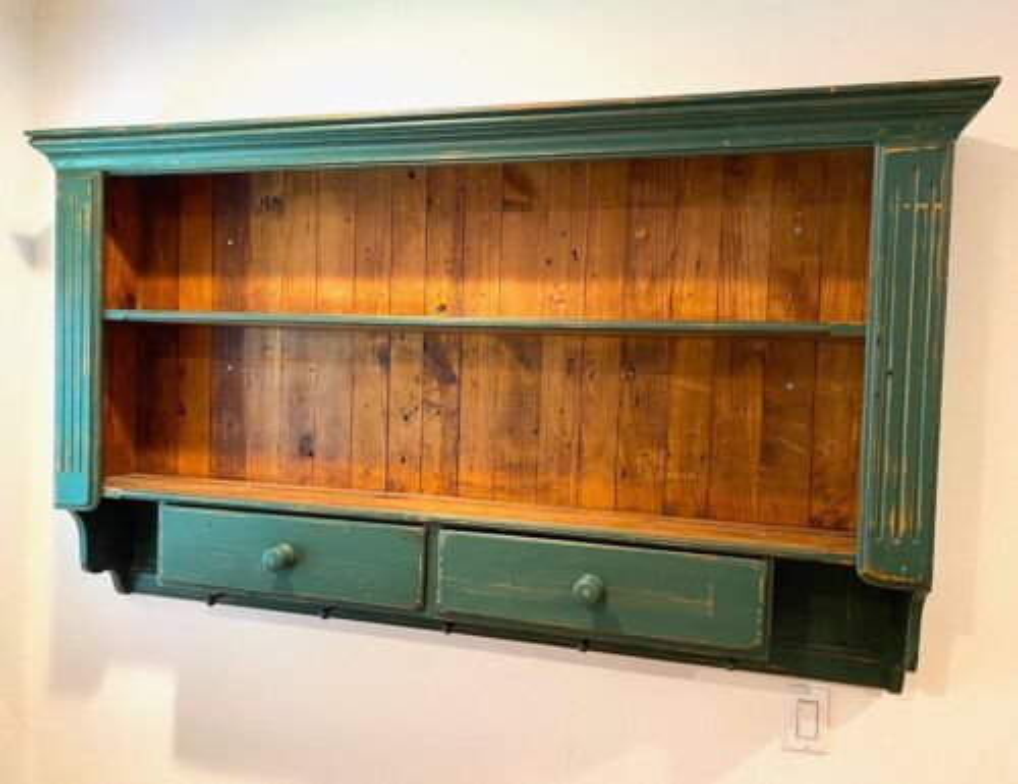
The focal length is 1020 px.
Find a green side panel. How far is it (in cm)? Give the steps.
Position in the image: (905, 365)
Edge pixels: (892, 585), (913, 149)
Span in the image = √((913 − 892)² + (585 − 149)²) = 437 px
Actual span ≈ 66.1 cm
Depth = focal length × actual span / span in the image = 1020 × 66.1 / 437 = 154.3 cm
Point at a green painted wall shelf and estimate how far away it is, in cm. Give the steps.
Position in the image: (534, 534)
Edge pixels: (62, 355), (933, 379)
Span in the image = √((933 − 62)² + (379 − 355)²) = 871 px
Actual span ≈ 150.9 cm
Depth = focal length × actual span / span in the image = 1020 × 150.9 / 871 = 176.7 cm
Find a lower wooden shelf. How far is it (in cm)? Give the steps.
Position in the image: (489, 518)
Edge pixels: (104, 487), (850, 548)
Span in the image = √((850 − 104)² + (548 − 487)²) = 748 px
Actual span ≈ 128.6 cm
Depth = focal length × actual span / span in the image = 1020 × 128.6 / 748 = 175.4 cm
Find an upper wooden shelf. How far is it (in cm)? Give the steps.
Position in the image: (483, 326)
Edge pixels: (104, 314), (862, 332)
Span in the image = √((862 − 104)² + (332 − 314)²) = 758 px
Actual span ≈ 129.1 cm
Depth = focal length × actual span / span in the image = 1020 × 129.1 / 758 = 173.7 cm
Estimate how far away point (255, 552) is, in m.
1.815
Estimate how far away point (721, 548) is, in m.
1.628
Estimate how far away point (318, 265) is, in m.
1.962
